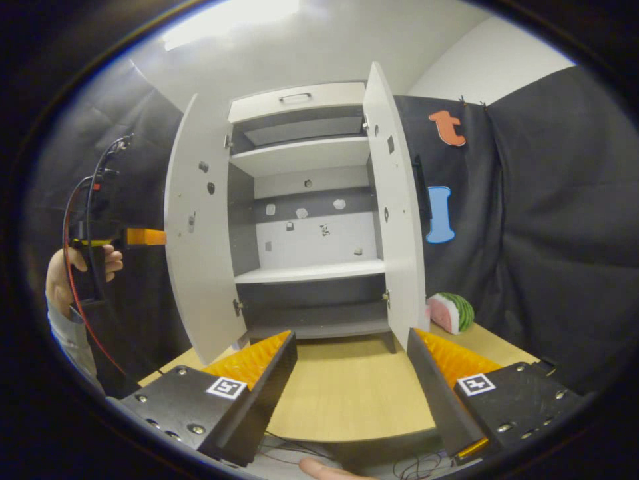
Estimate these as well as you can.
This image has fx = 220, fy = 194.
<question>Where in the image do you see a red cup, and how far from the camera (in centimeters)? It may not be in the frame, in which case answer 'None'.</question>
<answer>None</answer>
<question>How far is point x=382, y=377 from where the picture was taken?</question>
<answer>51 centimetres</answer>
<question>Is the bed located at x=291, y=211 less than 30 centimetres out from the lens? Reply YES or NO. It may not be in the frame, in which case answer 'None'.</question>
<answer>None</answer>
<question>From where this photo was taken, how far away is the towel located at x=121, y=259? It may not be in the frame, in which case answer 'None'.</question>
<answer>None</answer>
<question>Give a pixel on the desk, and its distance along the optical axis in centimeters. It may not be in the frame, in which case answer 'None'.</question>
<answer>x=349, y=394, 45 centimetres</answer>
